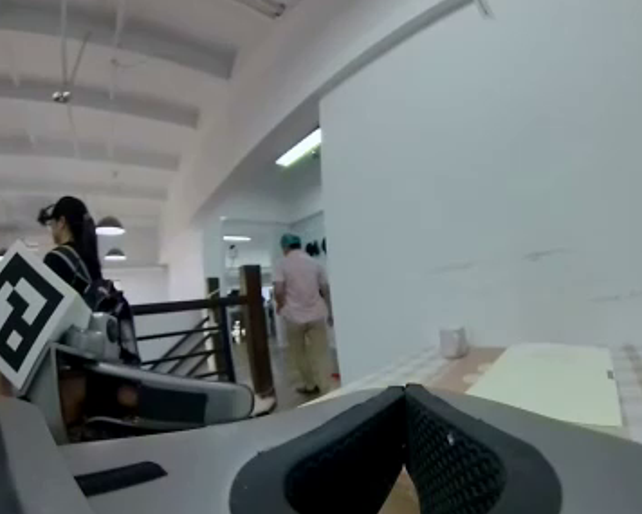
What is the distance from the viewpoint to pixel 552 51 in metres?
0.54

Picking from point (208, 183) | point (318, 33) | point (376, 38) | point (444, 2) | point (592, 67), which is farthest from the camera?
point (208, 183)

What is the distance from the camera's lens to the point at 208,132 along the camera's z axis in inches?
142.63

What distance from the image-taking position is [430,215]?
0.95 metres

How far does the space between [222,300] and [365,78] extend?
190.7 centimetres

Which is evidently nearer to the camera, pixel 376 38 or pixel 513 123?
pixel 513 123

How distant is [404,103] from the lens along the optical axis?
104.7 centimetres

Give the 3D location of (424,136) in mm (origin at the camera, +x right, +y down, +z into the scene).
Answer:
(388, -484, 966)

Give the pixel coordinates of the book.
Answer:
(545,383)

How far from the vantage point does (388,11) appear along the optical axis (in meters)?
1.07

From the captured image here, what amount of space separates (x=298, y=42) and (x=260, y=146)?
0.85 metres

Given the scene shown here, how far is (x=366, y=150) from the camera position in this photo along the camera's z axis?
123.0 cm

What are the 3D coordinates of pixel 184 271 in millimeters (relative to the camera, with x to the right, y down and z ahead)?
(-2653, 275, 5355)

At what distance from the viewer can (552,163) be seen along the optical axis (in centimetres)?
58.7

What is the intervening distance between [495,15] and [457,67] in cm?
27.1

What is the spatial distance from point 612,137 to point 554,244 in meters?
0.36

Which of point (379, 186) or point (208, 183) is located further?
point (208, 183)

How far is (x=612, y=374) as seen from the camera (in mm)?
264
